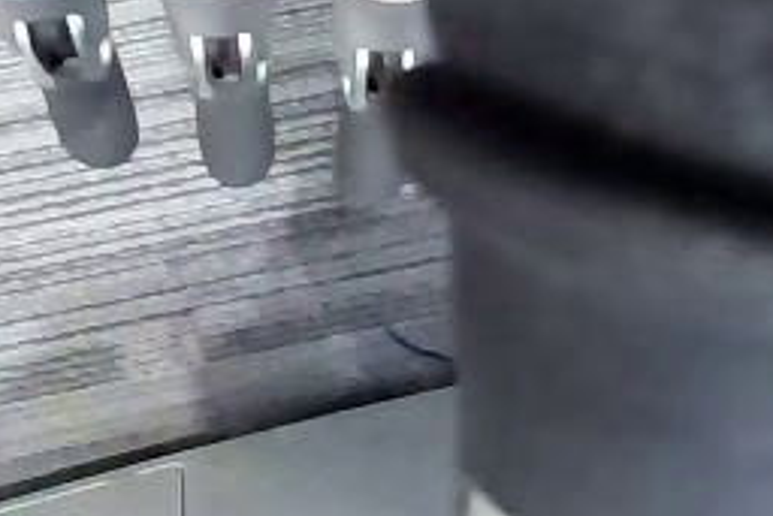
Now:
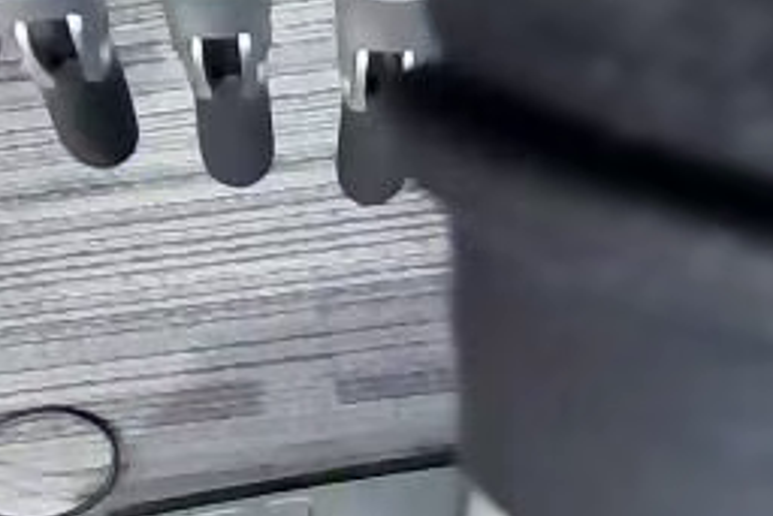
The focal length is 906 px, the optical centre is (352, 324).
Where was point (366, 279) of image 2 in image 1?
[217, 226]
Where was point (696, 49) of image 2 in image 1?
on the gripper
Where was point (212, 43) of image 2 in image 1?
on the gripper
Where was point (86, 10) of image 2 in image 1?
on the gripper
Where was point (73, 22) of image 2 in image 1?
on the gripper
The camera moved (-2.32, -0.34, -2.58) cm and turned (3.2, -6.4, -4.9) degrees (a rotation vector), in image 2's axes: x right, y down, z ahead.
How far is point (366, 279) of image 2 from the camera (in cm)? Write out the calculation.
In image 1: (217, 226)
Lens distortion: small
With the camera's turn undone = (217, 226) rotated by (-3.2, 6.4, 4.9) degrees = (326, 271)
Shift in x = 326 − 366 = -40 px
Pixels from centre = 326 − 352 = -26 px
Depth = (focal length × move right − pixels from centre × move ahead) ÷ shift = (906 × (-2.32) − (-26) × (-2.58)) ÷ (-40) = (-2101.92 − 67.08) ÷ (-40) = -2169 ÷ (-40) = 54.2 cm
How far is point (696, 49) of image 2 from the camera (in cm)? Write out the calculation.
In image 1: it moves with the camera, so can't triangulate
Estimated depth ≈ 4.6 cm
